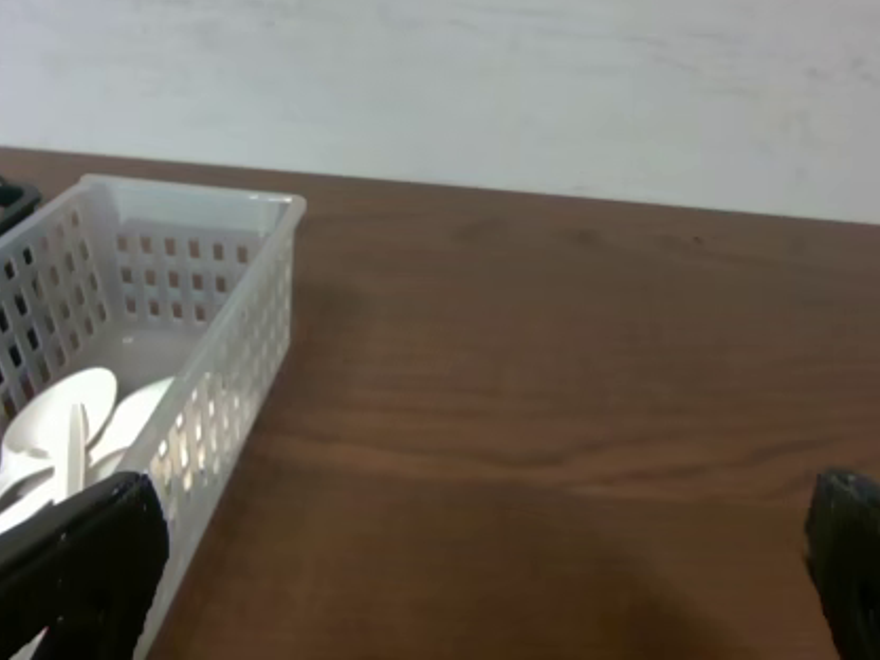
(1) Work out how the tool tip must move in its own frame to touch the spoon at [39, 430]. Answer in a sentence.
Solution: The fingertips will meet the spoon at [39, 430] after a gripper-frame move of 19.6 centimeters left, 11.9 centimeters down and 17.7 centimeters forward.
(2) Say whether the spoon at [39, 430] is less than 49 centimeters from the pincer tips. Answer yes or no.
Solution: yes
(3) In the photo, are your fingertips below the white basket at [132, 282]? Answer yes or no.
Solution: Yes.
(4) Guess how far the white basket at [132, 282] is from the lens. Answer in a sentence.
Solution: The range from the camera to the white basket at [132, 282] is 38.2 centimeters.
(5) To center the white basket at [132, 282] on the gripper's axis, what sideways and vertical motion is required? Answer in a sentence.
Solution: To line the gripper up with the white basket at [132, 282] in its own frame, it should move 19.1 centimeters left and 9.1 centimeters down.
